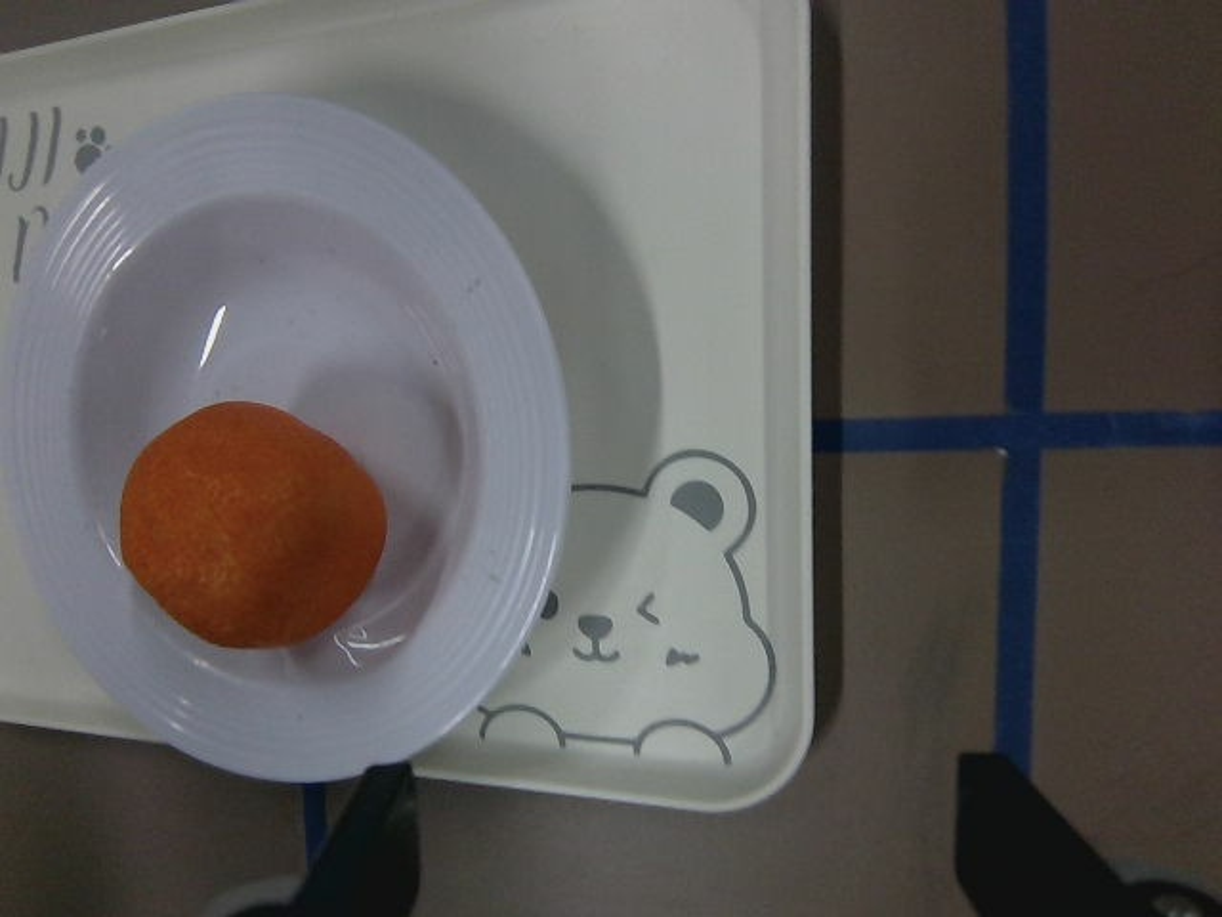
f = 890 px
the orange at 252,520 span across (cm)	7.5
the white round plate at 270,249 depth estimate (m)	0.292
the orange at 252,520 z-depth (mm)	248
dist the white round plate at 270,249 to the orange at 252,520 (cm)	9.7
